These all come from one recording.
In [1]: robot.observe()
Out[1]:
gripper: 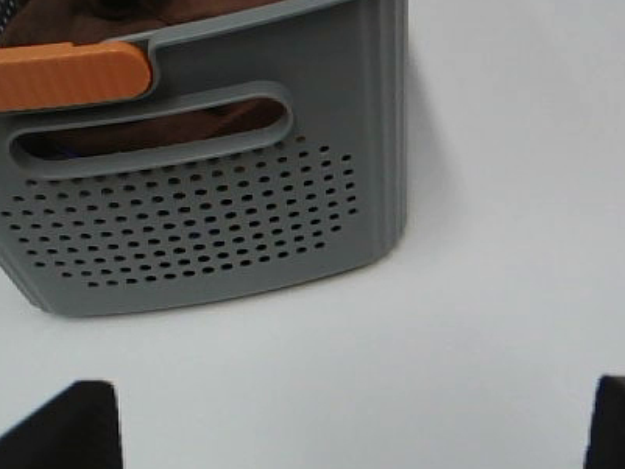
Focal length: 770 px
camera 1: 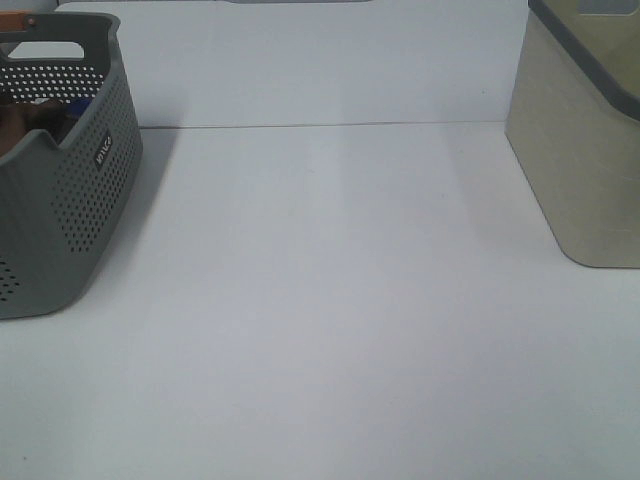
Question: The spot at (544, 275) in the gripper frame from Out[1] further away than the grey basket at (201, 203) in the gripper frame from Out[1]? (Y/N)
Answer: Y

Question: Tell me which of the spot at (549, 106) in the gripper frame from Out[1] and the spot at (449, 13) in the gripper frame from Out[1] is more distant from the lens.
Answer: the spot at (449, 13) in the gripper frame from Out[1]

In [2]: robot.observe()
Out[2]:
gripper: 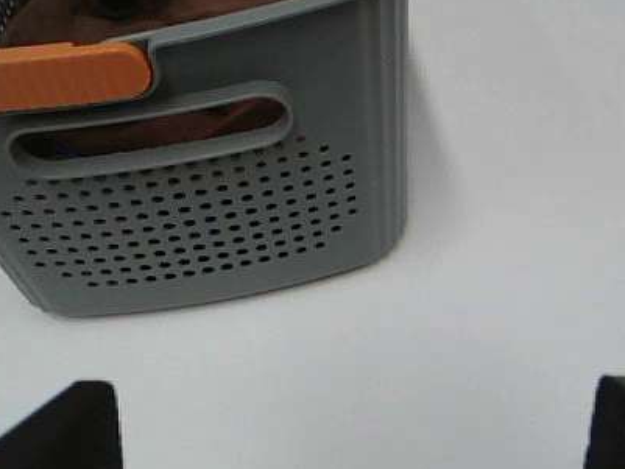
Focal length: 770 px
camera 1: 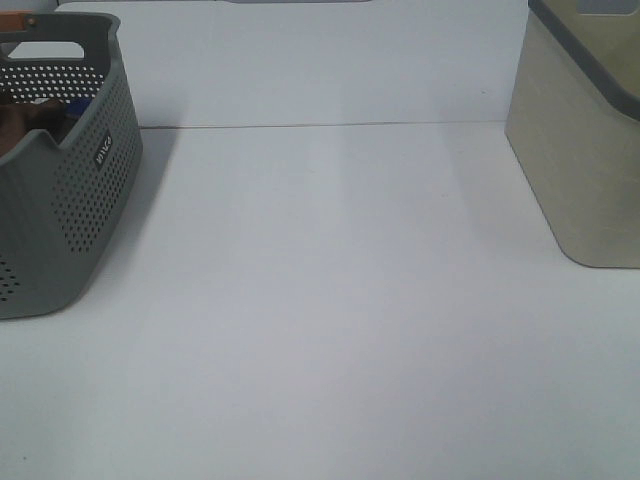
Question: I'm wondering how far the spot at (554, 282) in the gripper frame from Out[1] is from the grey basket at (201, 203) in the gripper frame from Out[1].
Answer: about 0.203 m

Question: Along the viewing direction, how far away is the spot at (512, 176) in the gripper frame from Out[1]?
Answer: about 0.488 m

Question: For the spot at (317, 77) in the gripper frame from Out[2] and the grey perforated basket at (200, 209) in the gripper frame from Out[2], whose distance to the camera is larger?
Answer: the grey perforated basket at (200, 209) in the gripper frame from Out[2]

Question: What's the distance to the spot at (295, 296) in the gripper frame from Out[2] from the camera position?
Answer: about 0.448 m

